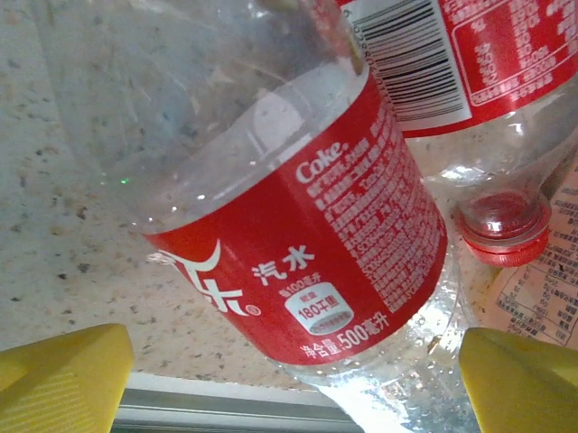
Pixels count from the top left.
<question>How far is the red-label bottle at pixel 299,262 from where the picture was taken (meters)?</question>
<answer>0.069 meters</answer>
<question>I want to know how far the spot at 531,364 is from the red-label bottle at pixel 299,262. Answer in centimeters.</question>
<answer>5.0 centimeters</answer>
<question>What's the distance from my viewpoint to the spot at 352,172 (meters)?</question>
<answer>0.068 meters</answer>
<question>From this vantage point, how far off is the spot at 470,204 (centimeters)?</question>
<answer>14.0 centimeters</answer>
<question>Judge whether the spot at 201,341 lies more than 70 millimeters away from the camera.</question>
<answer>yes</answer>
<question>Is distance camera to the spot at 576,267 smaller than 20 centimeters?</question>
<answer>yes</answer>
